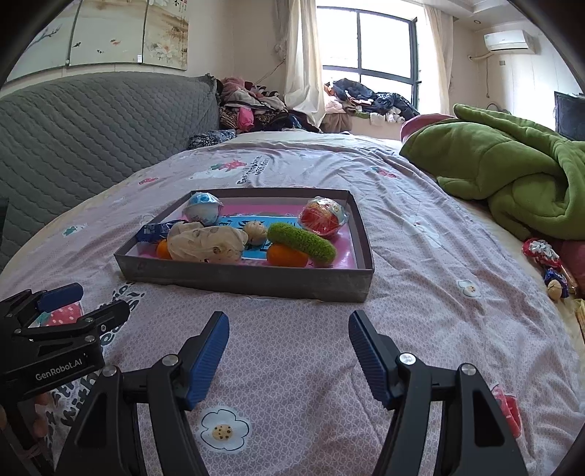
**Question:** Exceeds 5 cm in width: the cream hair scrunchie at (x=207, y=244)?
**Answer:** no

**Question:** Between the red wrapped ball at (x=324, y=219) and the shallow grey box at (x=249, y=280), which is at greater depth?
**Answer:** the red wrapped ball

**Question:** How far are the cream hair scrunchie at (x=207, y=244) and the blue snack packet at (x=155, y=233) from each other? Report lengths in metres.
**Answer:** about 0.121 m

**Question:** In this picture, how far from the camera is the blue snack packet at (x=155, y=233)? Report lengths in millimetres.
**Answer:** about 259 mm

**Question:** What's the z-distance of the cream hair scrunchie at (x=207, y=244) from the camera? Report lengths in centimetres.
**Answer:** about 19.6 cm

